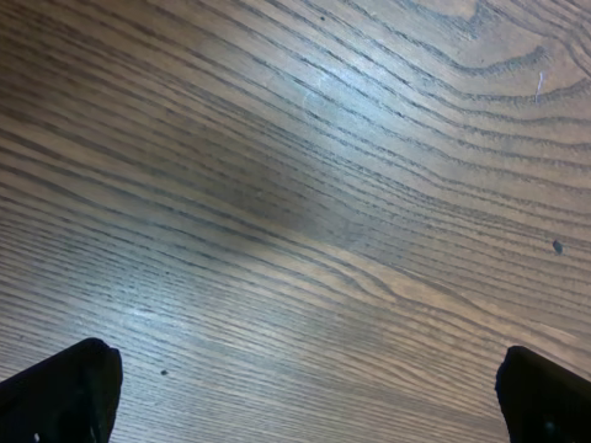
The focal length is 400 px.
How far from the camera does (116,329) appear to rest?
194 mm

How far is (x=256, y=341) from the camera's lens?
208 millimetres

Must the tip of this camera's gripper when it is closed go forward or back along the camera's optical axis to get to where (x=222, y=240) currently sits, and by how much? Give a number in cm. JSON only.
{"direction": "forward", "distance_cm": 9.0}

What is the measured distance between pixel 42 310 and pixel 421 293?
18.6 centimetres

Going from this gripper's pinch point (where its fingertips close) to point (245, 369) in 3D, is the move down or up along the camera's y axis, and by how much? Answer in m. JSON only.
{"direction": "down", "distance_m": 0.045}

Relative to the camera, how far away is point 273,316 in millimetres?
204

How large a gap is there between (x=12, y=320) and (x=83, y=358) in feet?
0.428

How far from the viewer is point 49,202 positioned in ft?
0.553

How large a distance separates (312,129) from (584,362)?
234mm

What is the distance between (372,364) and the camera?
22.4cm

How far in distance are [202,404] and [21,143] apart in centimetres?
15.3

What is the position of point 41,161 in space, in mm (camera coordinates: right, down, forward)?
(-102, -24, 163)

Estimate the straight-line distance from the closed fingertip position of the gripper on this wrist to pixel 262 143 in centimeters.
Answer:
10.4

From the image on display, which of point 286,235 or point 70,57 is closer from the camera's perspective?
point 70,57

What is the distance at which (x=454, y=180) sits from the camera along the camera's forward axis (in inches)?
7.54

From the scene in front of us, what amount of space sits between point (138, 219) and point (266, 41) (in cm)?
9.3

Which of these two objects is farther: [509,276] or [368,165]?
[509,276]

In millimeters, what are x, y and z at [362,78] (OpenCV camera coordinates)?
(29, -61, 169)

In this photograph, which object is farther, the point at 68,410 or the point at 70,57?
the point at 70,57

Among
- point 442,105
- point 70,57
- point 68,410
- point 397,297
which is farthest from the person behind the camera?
point 397,297

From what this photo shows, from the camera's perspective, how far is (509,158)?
191mm

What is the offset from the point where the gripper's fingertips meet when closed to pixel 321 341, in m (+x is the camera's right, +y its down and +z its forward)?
(0.013, 0.030, 0.118)

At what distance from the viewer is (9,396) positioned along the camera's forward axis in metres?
0.067

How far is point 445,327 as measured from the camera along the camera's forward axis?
8.75 inches

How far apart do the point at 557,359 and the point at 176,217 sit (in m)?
0.244

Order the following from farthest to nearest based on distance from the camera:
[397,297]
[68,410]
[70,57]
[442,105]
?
[397,297] → [442,105] → [70,57] → [68,410]

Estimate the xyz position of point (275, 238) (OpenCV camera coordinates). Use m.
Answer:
(-0.009, 0.008, 0.189)
